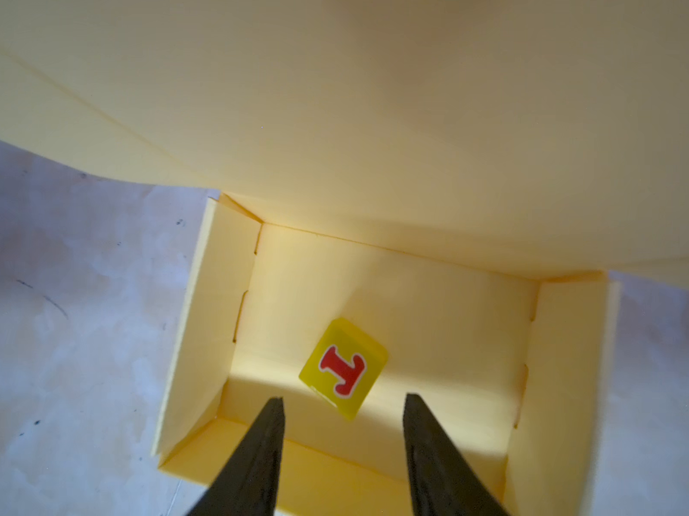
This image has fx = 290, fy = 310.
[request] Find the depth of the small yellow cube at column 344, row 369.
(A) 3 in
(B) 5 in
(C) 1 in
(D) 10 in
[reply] B
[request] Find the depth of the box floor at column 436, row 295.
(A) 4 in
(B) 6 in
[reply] B
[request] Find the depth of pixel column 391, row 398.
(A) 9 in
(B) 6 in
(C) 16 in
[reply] B
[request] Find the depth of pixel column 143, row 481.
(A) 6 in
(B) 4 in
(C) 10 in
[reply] A
